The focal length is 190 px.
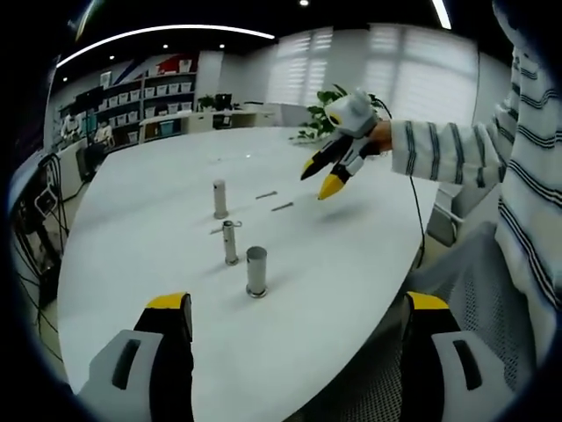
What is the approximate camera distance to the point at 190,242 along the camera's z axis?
0.249 metres

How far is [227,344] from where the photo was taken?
5.68 inches

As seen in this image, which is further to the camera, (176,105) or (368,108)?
(176,105)

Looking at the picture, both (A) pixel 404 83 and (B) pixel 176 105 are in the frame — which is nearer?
(A) pixel 404 83

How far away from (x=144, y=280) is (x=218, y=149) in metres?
0.592

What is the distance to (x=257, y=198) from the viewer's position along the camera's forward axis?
38.1 cm

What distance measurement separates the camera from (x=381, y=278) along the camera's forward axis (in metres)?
0.245

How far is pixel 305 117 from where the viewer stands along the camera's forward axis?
1486 millimetres

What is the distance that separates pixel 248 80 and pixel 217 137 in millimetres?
4411

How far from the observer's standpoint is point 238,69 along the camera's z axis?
12.704ft

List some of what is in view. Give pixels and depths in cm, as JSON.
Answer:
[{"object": "upright pins", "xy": [255, 271], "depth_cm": 17.3}]

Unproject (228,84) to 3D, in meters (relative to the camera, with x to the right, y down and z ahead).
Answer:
(-1.789, -3.599, 3.988)

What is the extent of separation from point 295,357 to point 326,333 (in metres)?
0.044

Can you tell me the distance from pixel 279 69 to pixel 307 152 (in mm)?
3672

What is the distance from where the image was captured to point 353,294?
0.718 feet

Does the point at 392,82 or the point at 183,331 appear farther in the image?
the point at 392,82

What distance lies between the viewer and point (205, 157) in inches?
22.01

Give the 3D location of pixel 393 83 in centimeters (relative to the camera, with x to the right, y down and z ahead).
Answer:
(135.3, -178.1, 176.3)
